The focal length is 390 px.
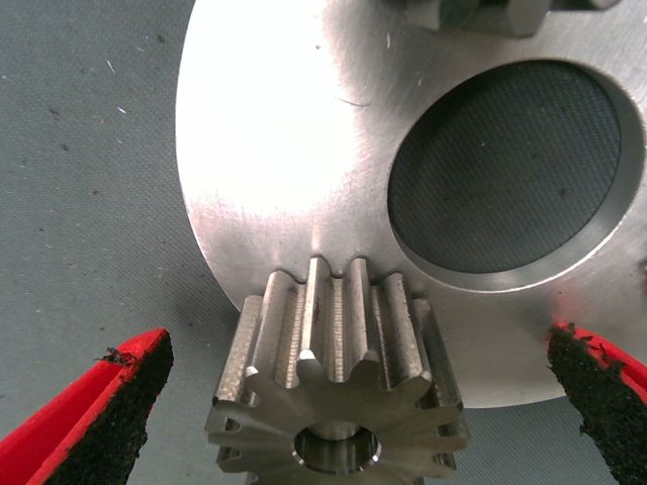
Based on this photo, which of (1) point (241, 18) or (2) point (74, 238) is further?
(2) point (74, 238)

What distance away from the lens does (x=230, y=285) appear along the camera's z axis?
9.3cm

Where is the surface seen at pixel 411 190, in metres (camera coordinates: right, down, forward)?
(0.018, -0.010, 0.086)

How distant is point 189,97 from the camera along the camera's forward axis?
7.2 centimetres

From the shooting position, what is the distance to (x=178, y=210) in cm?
9.2

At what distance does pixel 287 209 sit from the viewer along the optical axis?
0.082m

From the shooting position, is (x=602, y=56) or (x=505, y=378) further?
(x=505, y=378)

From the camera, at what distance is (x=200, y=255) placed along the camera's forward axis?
98 millimetres

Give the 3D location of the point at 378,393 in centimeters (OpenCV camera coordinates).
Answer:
(0.9, 2.7, 6.8)

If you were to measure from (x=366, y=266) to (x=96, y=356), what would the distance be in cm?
9.2

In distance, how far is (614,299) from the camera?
9.1 cm

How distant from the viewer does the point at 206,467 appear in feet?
0.488

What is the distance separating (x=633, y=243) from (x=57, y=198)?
0.432 feet

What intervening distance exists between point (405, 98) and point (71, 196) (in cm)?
8.0

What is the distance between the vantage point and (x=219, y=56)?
6.8 cm

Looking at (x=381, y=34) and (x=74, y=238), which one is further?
(x=74, y=238)

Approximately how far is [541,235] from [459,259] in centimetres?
1.9

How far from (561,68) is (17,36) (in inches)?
4.08

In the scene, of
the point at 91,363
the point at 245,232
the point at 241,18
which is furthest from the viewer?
the point at 91,363

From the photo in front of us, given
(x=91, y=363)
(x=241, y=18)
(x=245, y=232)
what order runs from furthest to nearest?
(x=91, y=363)
(x=245, y=232)
(x=241, y=18)

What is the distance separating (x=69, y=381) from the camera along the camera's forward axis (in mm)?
126

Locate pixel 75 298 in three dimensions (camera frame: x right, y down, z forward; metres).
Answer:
(-0.071, 0.017, 0.108)

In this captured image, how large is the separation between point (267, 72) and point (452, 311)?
6.8 centimetres
